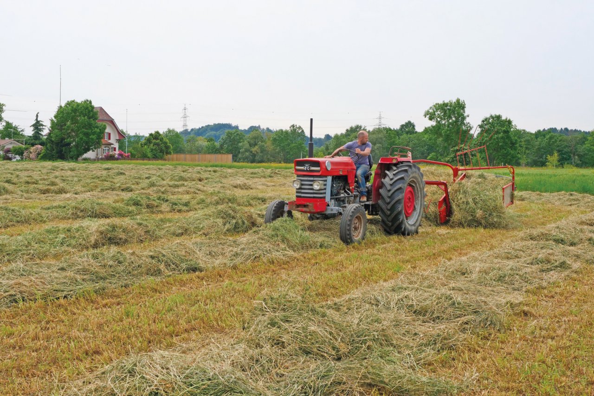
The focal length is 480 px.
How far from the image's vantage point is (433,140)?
65.4m

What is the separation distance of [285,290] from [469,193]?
6587mm

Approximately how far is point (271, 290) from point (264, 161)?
2793 inches

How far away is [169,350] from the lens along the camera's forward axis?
11.8 feet

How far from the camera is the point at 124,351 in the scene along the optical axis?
144 inches

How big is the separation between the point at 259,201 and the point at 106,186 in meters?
6.21

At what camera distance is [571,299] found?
496 cm

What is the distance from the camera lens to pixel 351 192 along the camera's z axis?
27.9ft

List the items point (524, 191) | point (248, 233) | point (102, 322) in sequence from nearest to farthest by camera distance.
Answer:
point (102, 322) < point (248, 233) < point (524, 191)

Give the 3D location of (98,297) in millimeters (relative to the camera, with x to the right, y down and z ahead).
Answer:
(-2068, 1035, 4945)

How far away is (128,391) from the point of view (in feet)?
9.43

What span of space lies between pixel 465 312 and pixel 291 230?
360 cm

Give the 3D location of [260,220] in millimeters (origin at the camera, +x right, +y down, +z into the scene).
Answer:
(-716, 437, 9234)

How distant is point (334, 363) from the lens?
327 cm

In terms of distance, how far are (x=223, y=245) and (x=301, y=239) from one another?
1195 millimetres

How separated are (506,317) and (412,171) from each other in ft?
16.5

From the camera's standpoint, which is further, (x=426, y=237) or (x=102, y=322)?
(x=426, y=237)

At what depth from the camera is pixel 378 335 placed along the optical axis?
3703mm

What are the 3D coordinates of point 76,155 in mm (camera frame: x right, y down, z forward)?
(-23057, -4485, 49688)

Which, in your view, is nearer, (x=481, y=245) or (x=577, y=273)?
(x=577, y=273)

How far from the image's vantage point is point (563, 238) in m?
7.64

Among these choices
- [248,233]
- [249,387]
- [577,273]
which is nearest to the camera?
[249,387]

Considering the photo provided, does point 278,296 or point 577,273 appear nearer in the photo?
point 278,296
